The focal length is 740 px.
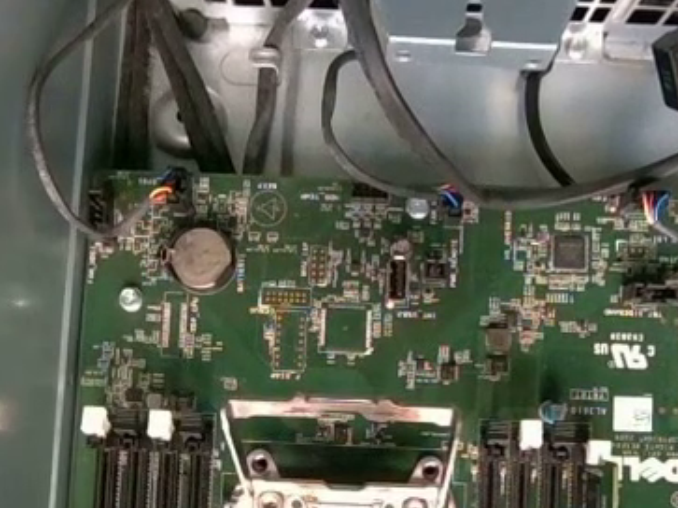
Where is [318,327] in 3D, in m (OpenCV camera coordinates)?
(-0.007, 0.025, 0.246)

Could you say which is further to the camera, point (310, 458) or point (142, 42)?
point (142, 42)

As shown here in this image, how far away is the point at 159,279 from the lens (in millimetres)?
252

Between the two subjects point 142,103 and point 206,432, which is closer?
point 206,432

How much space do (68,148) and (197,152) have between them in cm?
4.4

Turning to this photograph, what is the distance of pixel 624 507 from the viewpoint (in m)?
0.230

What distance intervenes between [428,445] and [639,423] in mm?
70

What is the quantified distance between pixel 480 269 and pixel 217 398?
0.320 ft

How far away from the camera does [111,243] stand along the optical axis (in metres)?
0.255

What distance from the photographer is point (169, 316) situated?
24.9 centimetres

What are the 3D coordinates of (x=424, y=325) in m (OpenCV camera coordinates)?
(0.029, 0.024, 0.244)

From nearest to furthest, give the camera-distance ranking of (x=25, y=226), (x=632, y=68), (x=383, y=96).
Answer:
(x=383, y=96) → (x=25, y=226) → (x=632, y=68)

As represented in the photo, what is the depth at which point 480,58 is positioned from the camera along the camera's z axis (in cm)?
18.1

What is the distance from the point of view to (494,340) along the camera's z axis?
242 millimetres

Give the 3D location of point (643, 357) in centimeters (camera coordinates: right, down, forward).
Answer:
(10.1, 3.4, 23.8)

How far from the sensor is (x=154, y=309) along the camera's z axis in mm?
250

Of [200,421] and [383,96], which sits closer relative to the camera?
[383,96]

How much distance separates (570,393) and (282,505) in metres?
0.101

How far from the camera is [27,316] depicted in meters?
0.220

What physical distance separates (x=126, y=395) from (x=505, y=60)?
0.158 meters

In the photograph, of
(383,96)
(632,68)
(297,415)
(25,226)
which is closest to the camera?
(383,96)

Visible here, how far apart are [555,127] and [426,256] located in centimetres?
7.0

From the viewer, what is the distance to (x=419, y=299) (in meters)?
0.246
